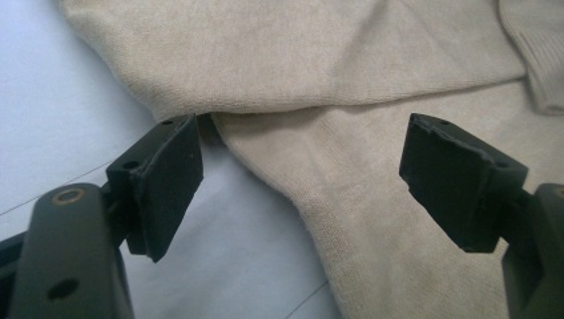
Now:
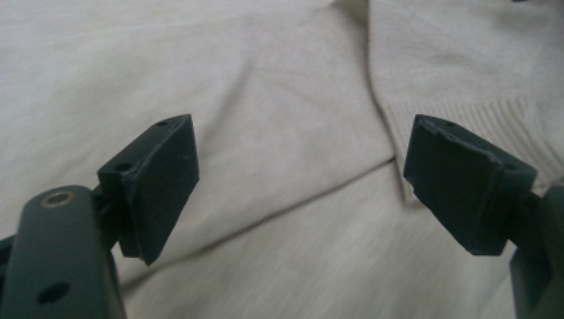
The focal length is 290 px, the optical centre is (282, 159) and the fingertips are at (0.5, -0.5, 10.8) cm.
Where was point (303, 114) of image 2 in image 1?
[441, 32]
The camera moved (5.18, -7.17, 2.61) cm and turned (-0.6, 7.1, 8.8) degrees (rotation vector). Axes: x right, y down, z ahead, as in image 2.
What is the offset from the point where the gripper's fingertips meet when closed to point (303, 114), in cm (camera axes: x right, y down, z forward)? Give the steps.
In image 1: (441, 32)
Lens distortion: small
Corrected for the turn = (441, 32) rotated by (0.6, -7.1, -8.8) degrees = (378, 16)
Disparity in y = 16 - 114 = -98 px
Pixels from centre = 16 - 159 = -143 px
Depth = (focal length * move down - pixels from centre * move ahead) / disparity = (290 * (-7.17) - (-143) * 2.61) / (-98) = (-2079.3 - (-373.23)) / (-98) = -1706.07 / (-98) = 17.4 cm
Right of the camera = (x - centre x) * depth / focal length = (303 - 282) * 17.4 / 290 = 1.3 cm
Down from the camera = (y - centre y) * depth / focal length = (114 - 159) * 17.4 / 290 = -2.7 cm
Offset = (right, down, depth) - fingertips = (1.3, -2.7, 17.4) - (0.5, -0.5, 10.8) = (0.8, -2.2, 6.6) cm
Would the fingertips close on that exact spot? no
